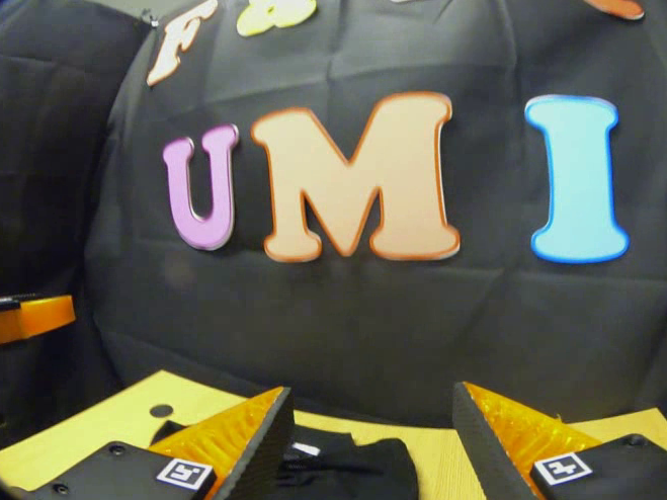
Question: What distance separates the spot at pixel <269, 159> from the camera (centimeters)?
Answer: 60.6

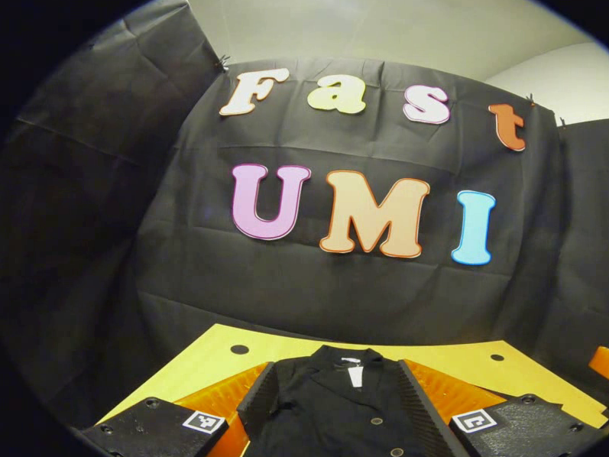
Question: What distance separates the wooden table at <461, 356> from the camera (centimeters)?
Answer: 52.2

